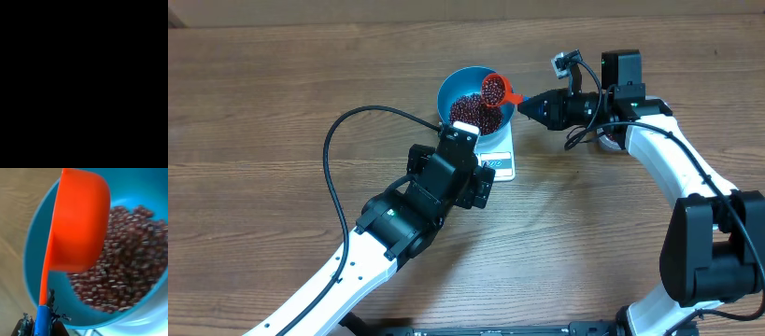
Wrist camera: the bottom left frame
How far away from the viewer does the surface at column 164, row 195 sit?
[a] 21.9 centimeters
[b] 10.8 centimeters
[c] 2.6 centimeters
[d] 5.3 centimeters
a
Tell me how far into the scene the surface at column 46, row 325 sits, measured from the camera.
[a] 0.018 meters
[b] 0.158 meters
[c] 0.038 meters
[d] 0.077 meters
d
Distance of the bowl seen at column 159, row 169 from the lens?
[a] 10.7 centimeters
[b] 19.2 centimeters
b
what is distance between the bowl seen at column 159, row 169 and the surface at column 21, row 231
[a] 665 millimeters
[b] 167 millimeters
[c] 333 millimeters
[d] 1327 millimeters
c
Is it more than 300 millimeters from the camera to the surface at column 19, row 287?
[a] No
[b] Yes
b
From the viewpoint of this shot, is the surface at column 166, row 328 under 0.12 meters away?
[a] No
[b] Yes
a
